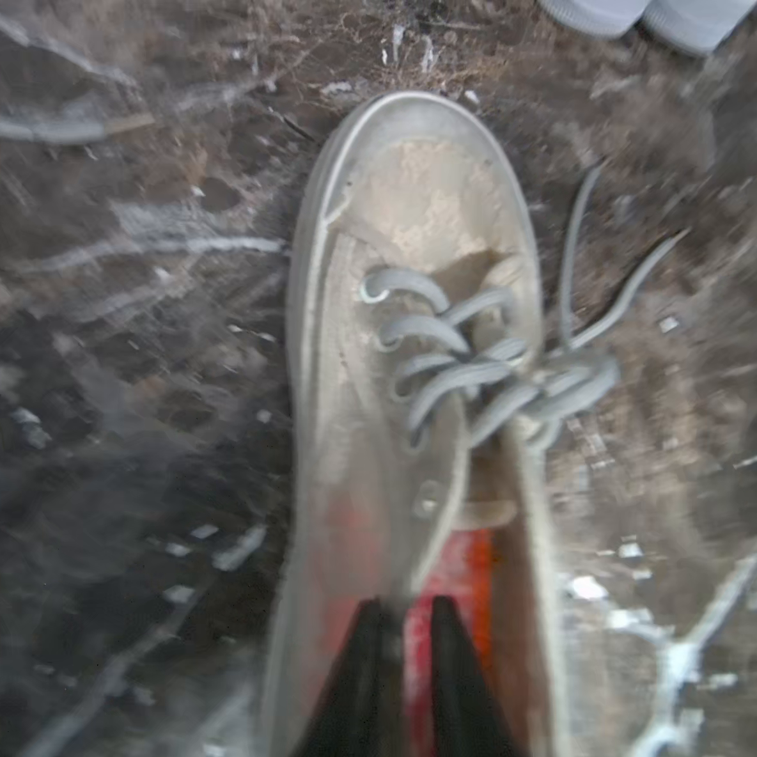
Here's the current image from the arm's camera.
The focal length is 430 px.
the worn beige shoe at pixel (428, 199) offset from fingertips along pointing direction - 106 millimetres
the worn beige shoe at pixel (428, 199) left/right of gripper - right
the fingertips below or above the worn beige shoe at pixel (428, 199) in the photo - below
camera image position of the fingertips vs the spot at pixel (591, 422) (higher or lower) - lower
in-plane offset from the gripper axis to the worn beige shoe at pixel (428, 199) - 11 millimetres to the right and 69 millimetres up
